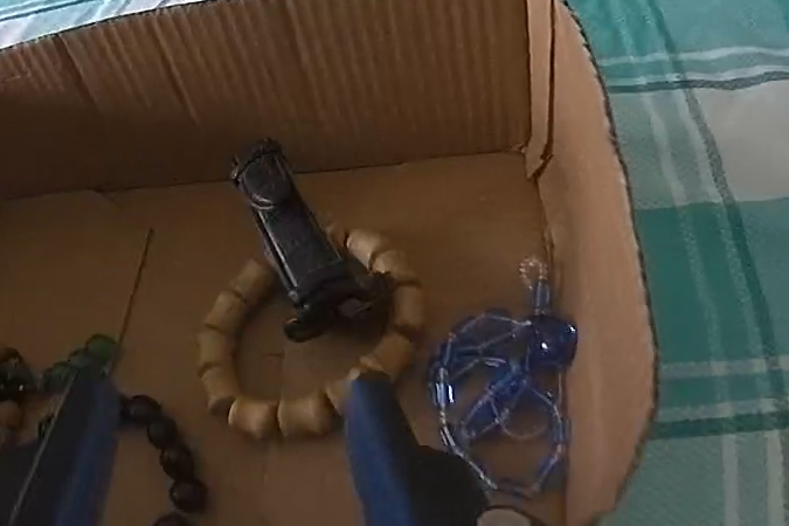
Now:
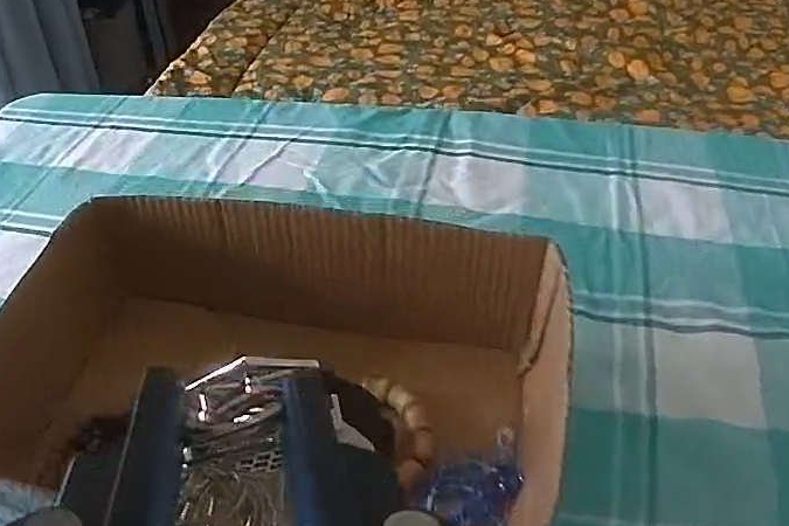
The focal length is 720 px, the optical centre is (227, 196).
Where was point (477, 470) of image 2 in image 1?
[503, 329]
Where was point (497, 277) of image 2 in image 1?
[464, 44]
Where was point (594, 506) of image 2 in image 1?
[693, 348]
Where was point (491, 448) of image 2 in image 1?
[517, 292]
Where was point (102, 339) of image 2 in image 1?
out of view
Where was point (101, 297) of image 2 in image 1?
out of view
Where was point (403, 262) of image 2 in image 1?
[327, 54]
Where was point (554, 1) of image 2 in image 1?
out of view
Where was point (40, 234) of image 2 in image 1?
out of view
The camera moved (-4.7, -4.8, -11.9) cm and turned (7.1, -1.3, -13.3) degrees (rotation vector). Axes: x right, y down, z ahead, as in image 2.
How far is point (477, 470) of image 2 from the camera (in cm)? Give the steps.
In image 1: (503, 329)
Lens distortion: too large to triangulate
Depth by eye ≈ 33.6 cm
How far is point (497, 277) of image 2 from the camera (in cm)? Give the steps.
In image 1: (464, 44)
Lens distortion: too large to triangulate
Depth by eye ≈ 38.2 cm
